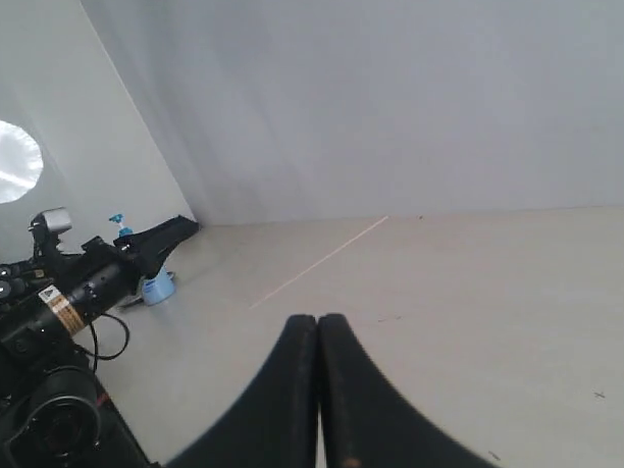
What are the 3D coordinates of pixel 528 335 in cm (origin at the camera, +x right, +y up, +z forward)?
(24.0, -11.2, 56.7)

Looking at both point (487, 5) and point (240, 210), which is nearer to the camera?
point (487, 5)

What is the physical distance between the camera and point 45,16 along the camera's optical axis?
5.480 ft

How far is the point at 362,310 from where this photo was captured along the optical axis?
0.804 m

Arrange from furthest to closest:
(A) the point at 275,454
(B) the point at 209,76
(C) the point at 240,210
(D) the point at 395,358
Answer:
(C) the point at 240,210 > (B) the point at 209,76 > (D) the point at 395,358 > (A) the point at 275,454

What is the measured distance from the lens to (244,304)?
1.069 m

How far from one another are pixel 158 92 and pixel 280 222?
24.09 inches

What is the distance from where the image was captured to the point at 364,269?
96.6 centimetres

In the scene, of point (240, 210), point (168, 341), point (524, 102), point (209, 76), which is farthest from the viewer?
point (240, 210)

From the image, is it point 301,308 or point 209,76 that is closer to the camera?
point 301,308

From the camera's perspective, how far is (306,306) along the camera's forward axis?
0.915m

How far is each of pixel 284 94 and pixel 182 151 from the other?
71.4 centimetres

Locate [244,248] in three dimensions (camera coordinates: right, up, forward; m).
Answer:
(-0.208, -0.043, 1.540)

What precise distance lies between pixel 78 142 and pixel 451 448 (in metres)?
1.919

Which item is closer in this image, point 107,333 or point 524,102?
point 524,102

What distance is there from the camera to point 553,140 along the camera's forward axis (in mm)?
800

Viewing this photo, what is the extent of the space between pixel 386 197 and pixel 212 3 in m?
0.639

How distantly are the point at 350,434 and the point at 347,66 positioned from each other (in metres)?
1.023

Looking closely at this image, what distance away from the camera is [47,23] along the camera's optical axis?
1.674 meters

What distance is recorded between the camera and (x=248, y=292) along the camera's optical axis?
1126 millimetres

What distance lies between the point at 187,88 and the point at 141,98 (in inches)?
14.73

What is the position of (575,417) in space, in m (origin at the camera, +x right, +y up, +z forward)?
(0.223, -0.155, 0.437)

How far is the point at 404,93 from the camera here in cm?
95.7
